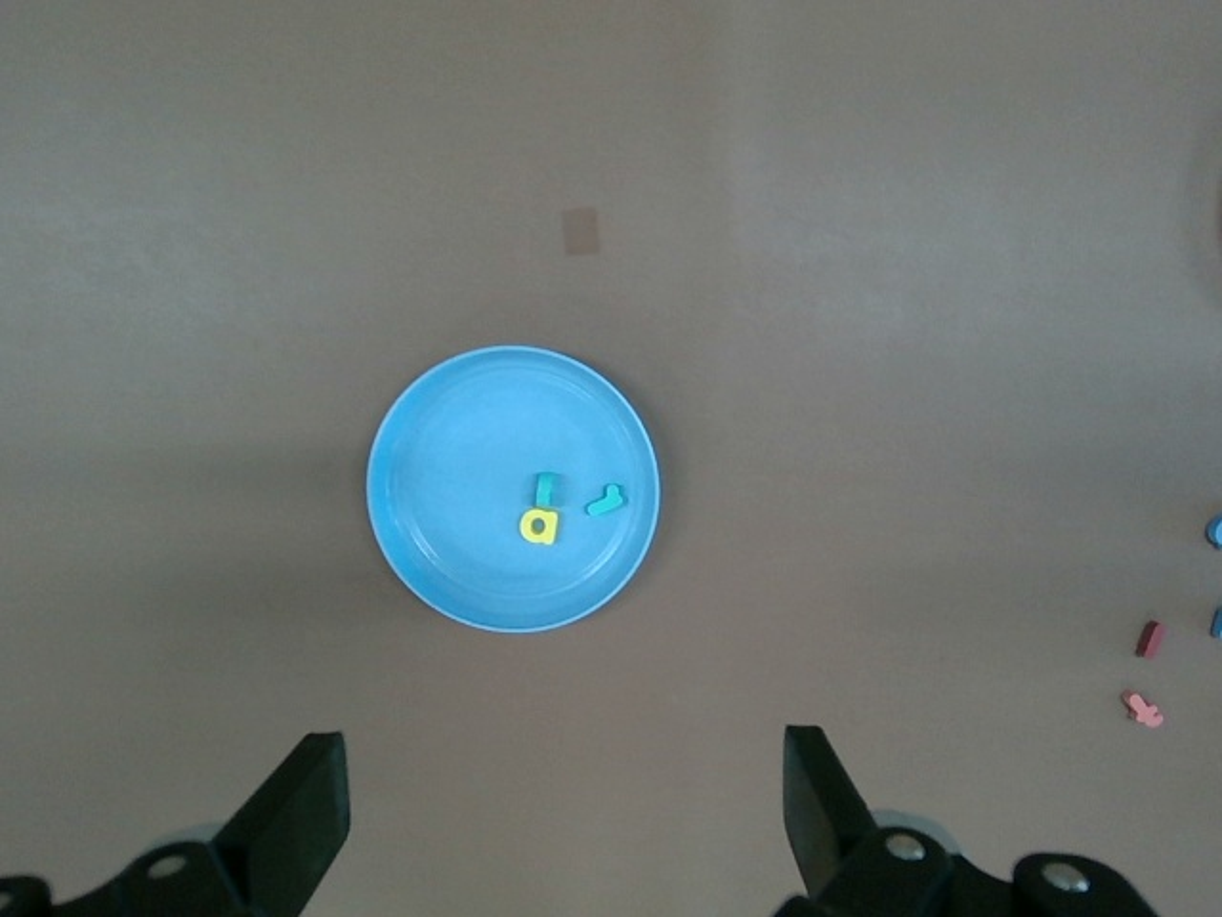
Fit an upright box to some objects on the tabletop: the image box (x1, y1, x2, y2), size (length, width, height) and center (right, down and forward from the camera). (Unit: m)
1. blue plate: [367, 346, 661, 632]; [0.194, 0.193, 0.018]; [-0.066, 0.023, 0.516] m

